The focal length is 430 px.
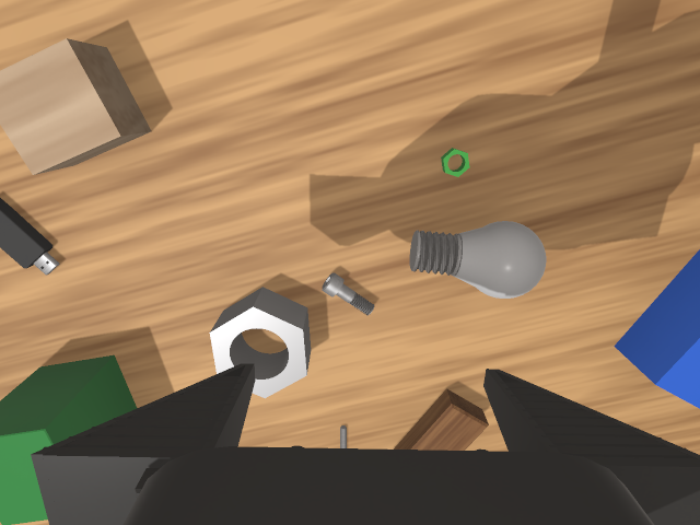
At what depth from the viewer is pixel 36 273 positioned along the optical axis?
0.19m

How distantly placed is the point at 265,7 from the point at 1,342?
192 mm

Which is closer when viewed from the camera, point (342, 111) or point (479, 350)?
point (342, 111)

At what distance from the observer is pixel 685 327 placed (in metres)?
0.17

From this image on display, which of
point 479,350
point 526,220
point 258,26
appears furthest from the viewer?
point 479,350

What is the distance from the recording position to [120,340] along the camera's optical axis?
0.665ft

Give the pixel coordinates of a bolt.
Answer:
(346, 293)

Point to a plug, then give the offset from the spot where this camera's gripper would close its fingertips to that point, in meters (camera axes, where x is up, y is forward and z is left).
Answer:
(24,241), offset (0.043, 0.048, 0.141)

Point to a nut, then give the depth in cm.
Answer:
[270,317], 17.5 cm

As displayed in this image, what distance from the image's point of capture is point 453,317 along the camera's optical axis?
19.8 centimetres

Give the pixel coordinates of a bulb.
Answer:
[483, 257]

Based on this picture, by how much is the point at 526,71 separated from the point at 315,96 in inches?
3.14

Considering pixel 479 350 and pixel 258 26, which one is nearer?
pixel 258 26

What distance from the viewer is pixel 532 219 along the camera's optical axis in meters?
0.18

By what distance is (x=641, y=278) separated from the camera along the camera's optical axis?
0.626ft

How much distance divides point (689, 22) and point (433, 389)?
0.586 feet

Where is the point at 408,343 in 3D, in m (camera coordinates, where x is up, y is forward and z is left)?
(-0.038, 0.203, -0.027)

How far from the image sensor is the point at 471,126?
169 mm

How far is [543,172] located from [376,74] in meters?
0.08

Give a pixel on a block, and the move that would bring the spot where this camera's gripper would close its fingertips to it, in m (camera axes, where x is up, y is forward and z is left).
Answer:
(446, 426), offset (-0.042, 0.071, -0.039)

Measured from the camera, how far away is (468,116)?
0.550ft

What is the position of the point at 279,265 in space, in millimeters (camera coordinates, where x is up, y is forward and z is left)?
(-1, 189, 31)
